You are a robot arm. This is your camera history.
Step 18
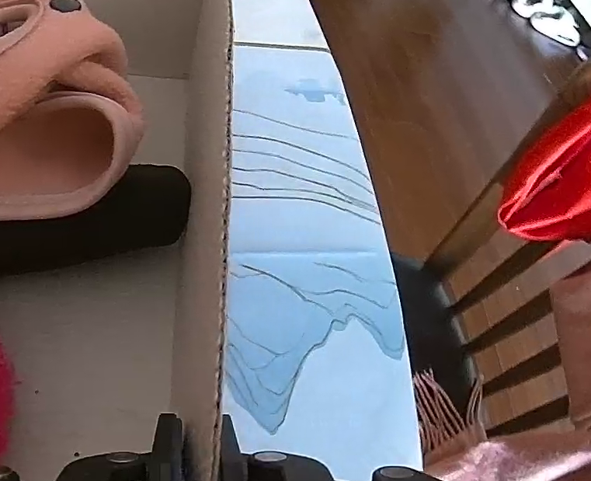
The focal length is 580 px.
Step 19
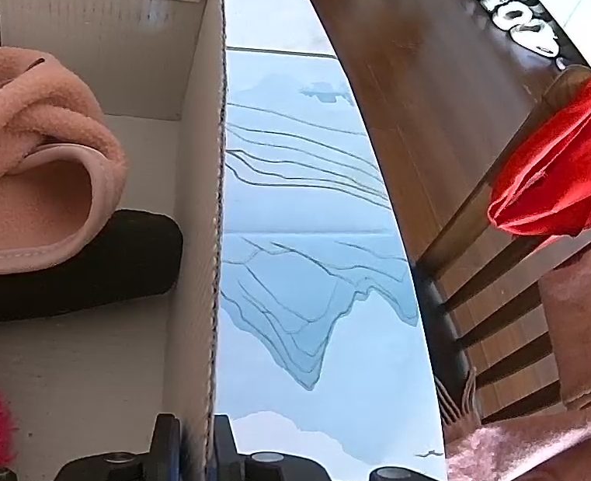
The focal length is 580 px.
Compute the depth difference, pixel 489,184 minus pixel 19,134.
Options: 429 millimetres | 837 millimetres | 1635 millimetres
429 millimetres
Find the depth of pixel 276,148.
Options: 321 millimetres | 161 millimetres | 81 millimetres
321 millimetres
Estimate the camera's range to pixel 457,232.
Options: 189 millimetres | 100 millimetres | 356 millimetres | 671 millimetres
671 millimetres
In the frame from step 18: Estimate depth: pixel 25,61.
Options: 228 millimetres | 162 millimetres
162 millimetres
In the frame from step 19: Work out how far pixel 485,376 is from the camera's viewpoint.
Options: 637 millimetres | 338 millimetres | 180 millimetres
637 millimetres
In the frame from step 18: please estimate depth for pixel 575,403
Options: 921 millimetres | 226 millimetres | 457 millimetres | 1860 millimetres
457 millimetres
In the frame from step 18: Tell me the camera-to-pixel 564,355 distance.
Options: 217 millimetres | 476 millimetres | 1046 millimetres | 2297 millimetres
476 millimetres
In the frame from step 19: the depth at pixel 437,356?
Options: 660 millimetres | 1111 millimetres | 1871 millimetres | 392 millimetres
660 millimetres
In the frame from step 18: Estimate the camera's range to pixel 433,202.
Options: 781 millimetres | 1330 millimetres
1330 millimetres
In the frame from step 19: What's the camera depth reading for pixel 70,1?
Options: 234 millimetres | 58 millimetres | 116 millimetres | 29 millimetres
234 millimetres
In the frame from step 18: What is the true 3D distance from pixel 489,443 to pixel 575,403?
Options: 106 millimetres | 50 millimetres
106 millimetres
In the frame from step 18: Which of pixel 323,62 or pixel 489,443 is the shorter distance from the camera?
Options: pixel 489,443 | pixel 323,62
pixel 323,62
